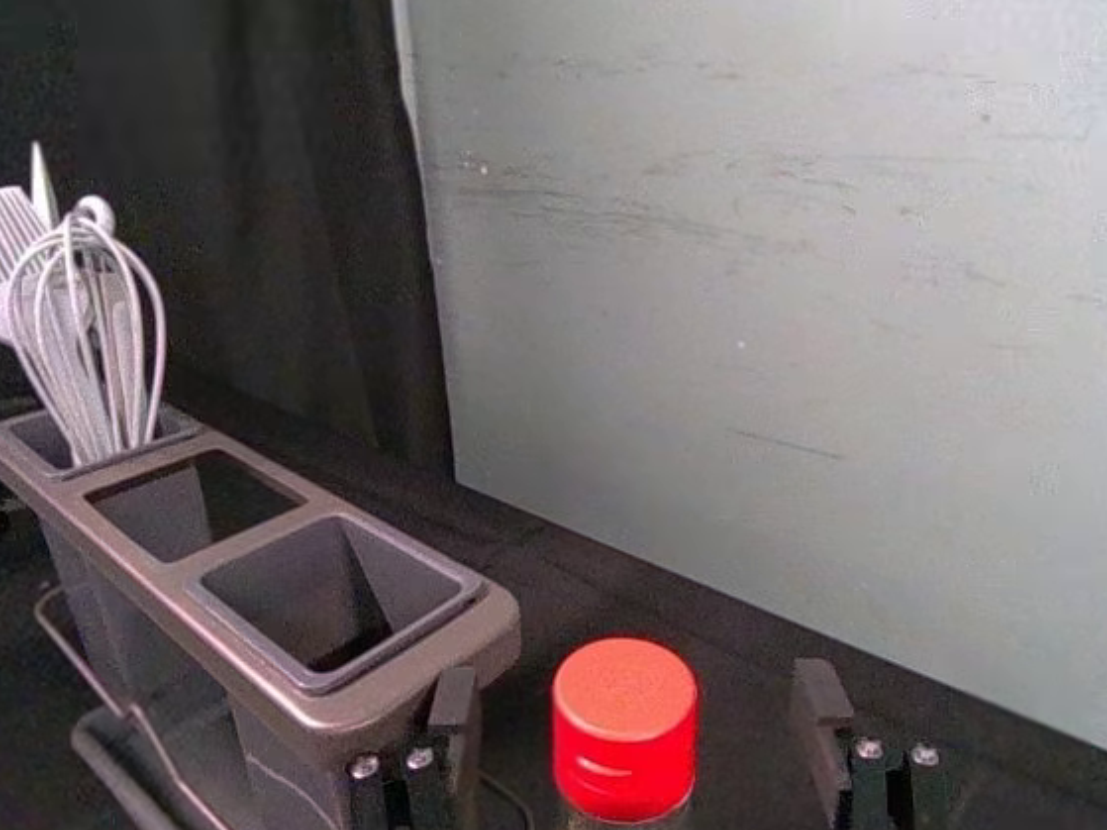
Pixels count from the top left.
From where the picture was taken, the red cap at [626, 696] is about 15.2 centimeters away.
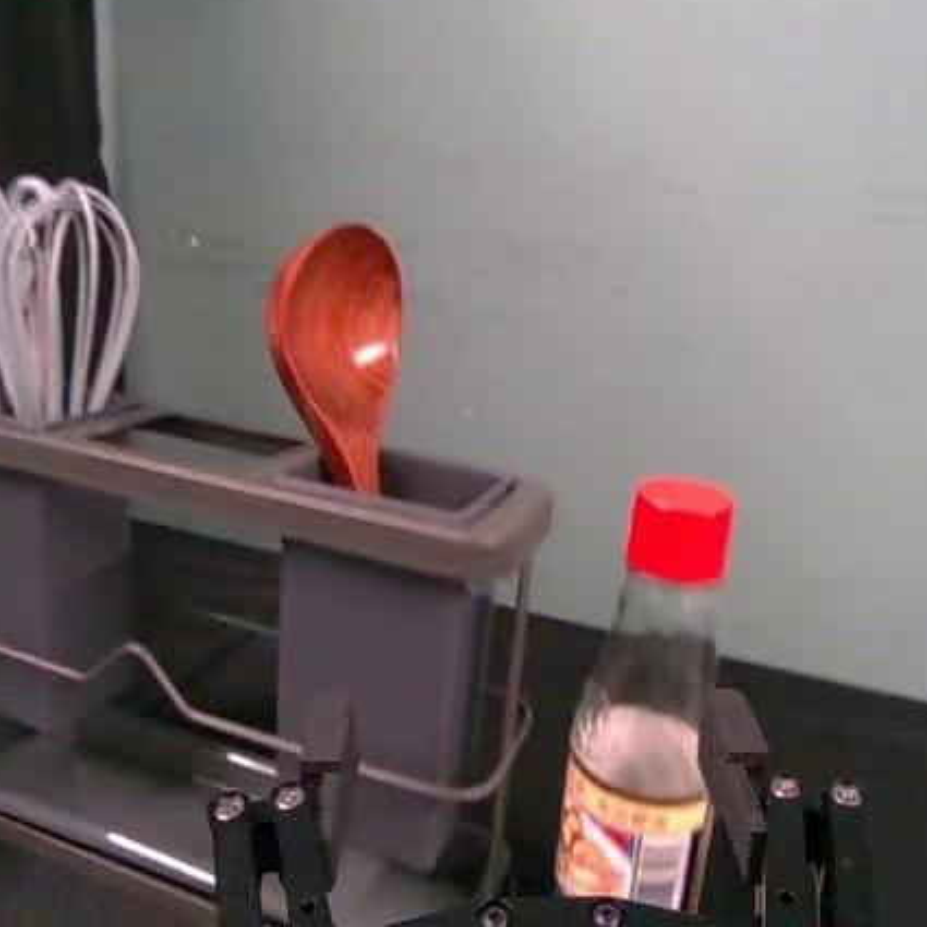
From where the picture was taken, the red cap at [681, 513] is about 23.5 centimeters away.
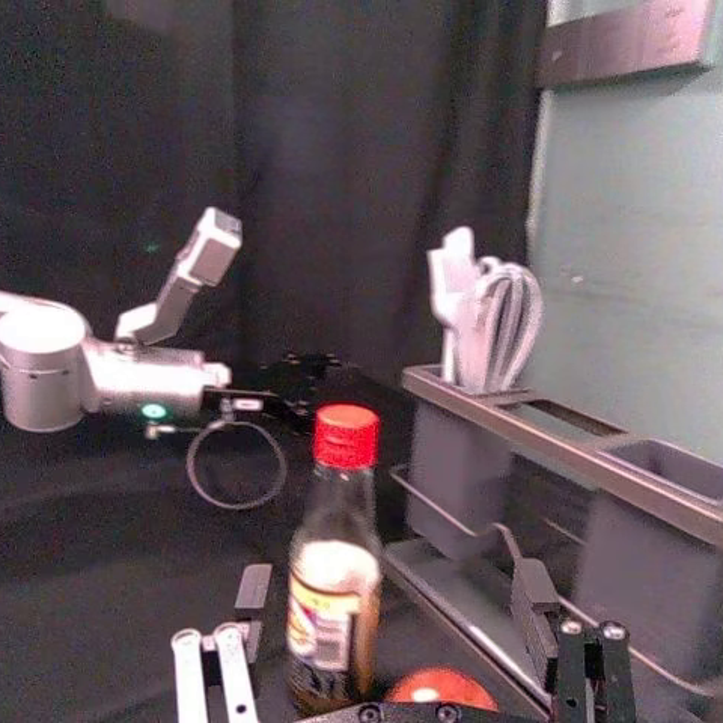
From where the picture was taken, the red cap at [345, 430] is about 27.7 centimeters away.
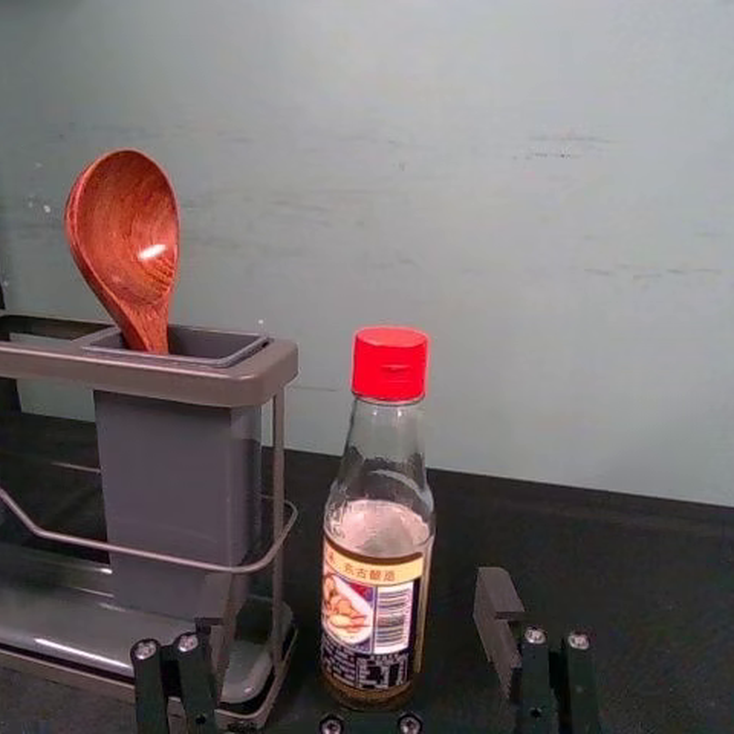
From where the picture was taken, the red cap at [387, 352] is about 21.9 centimeters away.
